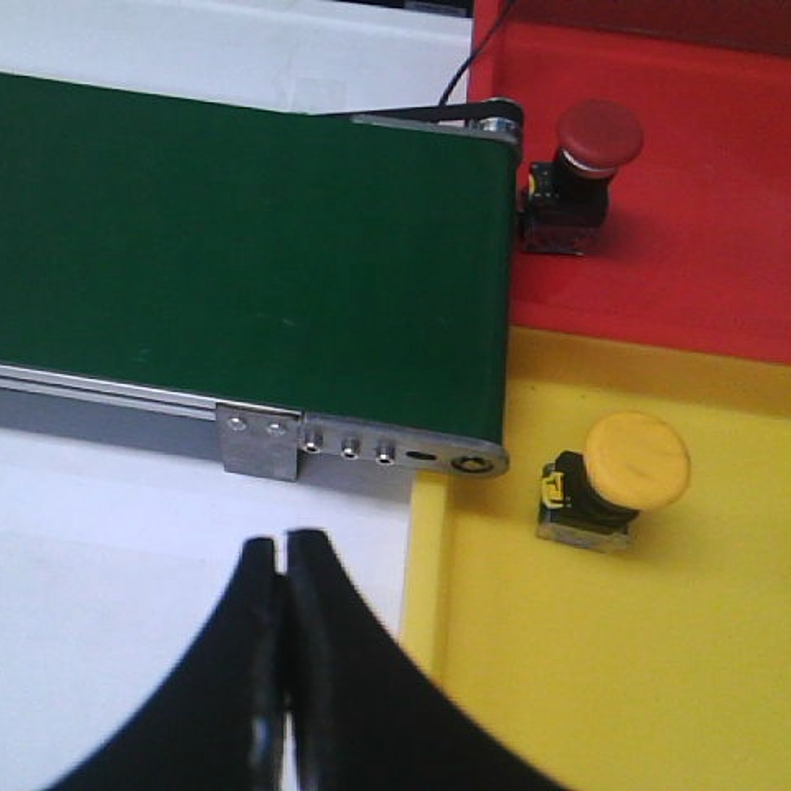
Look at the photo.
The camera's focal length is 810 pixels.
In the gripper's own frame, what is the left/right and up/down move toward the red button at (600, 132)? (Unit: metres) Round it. 0.14 m to the right and 0.04 m up
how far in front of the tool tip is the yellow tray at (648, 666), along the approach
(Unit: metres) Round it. 0.17 m
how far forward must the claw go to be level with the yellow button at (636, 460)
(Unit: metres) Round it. 0.17 m
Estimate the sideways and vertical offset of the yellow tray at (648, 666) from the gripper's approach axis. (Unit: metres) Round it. 0.15 m to the right and 0.16 m down
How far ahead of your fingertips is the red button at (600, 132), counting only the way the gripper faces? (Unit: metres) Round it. 0.28 m
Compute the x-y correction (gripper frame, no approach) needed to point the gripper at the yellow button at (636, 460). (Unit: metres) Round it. 0.13 m to the right and 0.06 m down
